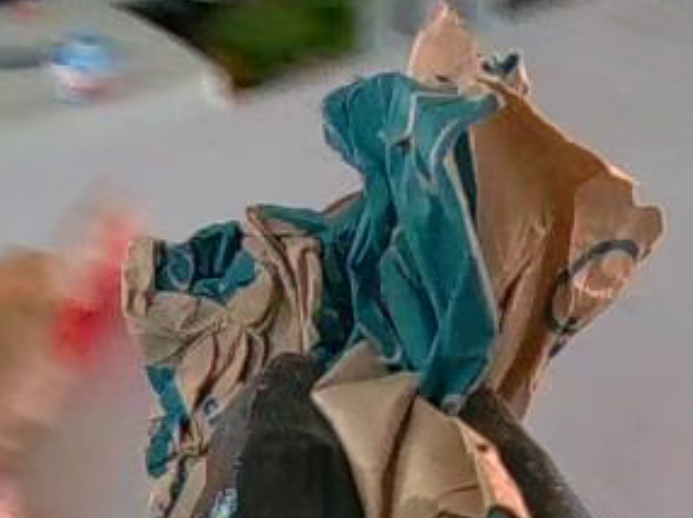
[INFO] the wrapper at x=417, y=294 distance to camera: 8.1 centimetres
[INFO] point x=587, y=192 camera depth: 9.2 centimetres
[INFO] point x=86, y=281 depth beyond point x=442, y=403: 22.0 centimetres
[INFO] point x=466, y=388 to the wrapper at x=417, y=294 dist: 0.9 centimetres
